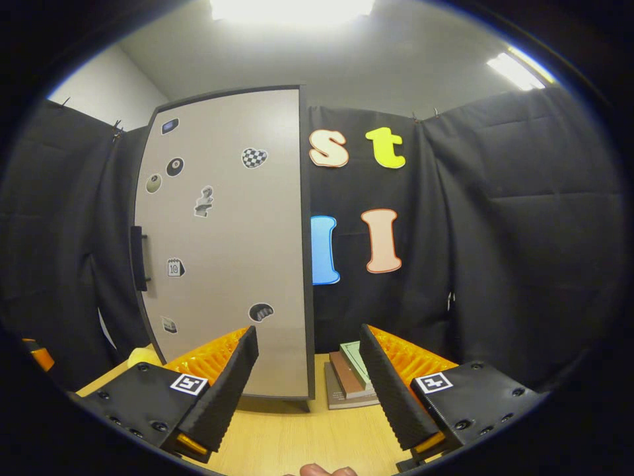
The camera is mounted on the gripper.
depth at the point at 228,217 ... 341 millimetres
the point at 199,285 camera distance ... 342 millimetres
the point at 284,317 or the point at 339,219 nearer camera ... the point at 284,317
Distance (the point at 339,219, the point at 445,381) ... 960 millimetres
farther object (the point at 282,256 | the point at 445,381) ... the point at 282,256
